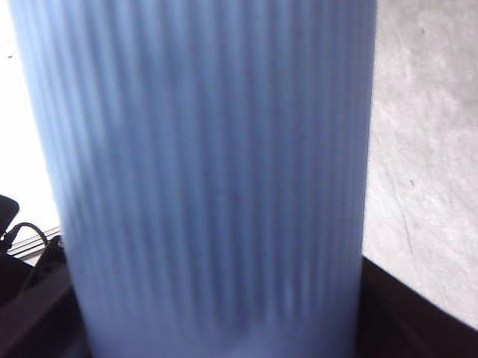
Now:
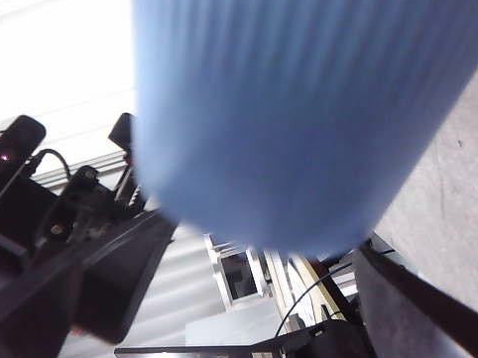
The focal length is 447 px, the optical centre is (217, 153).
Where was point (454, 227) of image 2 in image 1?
[422, 261]
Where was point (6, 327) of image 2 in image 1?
on the gripper
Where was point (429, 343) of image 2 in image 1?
on the gripper
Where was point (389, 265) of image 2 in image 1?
on the gripper
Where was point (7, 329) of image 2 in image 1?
on the gripper
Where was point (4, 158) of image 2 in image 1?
out of view
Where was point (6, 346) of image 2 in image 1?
on the gripper
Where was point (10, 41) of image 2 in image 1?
out of view
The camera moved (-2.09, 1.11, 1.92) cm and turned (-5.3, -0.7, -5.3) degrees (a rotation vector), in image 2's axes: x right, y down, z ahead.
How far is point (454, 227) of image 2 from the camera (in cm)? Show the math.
Same point in image 1: (422, 261)
Lens distortion: small
With the camera's turn undone = (422, 261) rotated by (5.3, 0.7, 5.3) degrees = (416, 237)
Disparity in x = 416 - 454 = -38 px
Pixels from centre = 416 - 217 = 199 px
Depth = (focal length · move right - pixels from centre · move ahead) / disparity = (447 · (-2.09) - 199 · 1.92) / (-38) = (-934.23 - 382.08) / (-38) = -1316.31 / (-38) = 34.6 cm
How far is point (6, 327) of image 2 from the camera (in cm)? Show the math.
Same point in image 1: it moves with the camera, so can't triangulate
Estimated depth ≈ 8.6 cm
